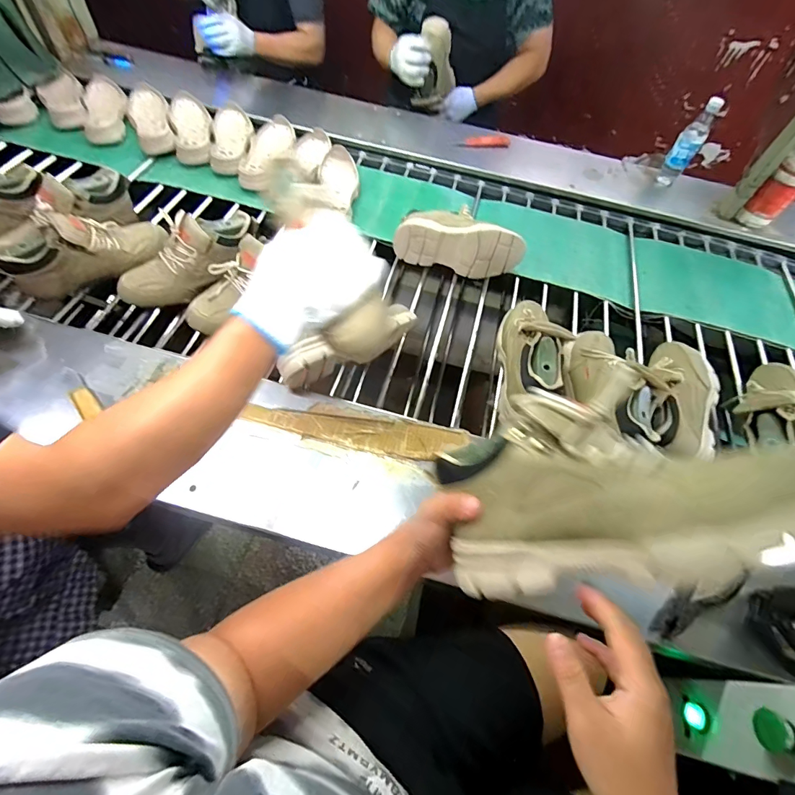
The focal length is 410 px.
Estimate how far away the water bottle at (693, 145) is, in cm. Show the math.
Opposite edges: (719, 96), (661, 185)
True size parallel to the image plane ≈ 29.9 cm
Apparent size = sqrt((719 - 661)^2 + (185 - 96)^2) = 106 px
Depth = focal length * true size / apparent size = 410 * 29.9 / 106 = 115.7 cm
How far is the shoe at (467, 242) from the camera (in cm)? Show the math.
Opposite edges: (397, 226), (524, 256)
True size parallel to the image plane ≈ 29.7 cm
Apparent size = sqrt((524 - 397)^2 + (256 - 226)^2) = 130 px
Depth = focal length * true size / apparent size = 410 * 29.7 / 130 = 93.7 cm
